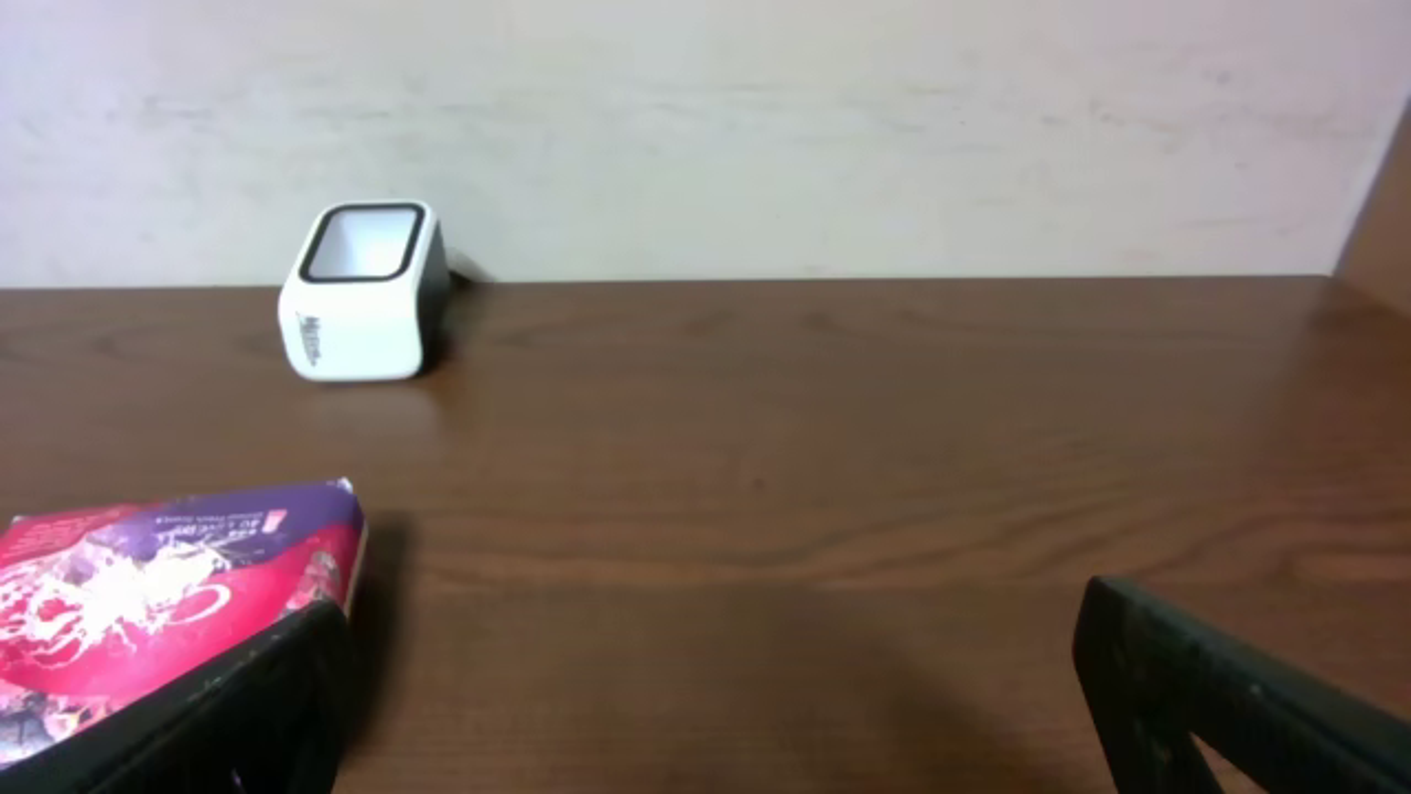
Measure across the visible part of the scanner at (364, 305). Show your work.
Physical span ≈ 12.4 cm
Edges: (364, 201), (364, 378)
Apparent span = 378 - 201 = 177 px
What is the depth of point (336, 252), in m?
0.467
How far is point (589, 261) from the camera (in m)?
0.590
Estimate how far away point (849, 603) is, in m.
0.312
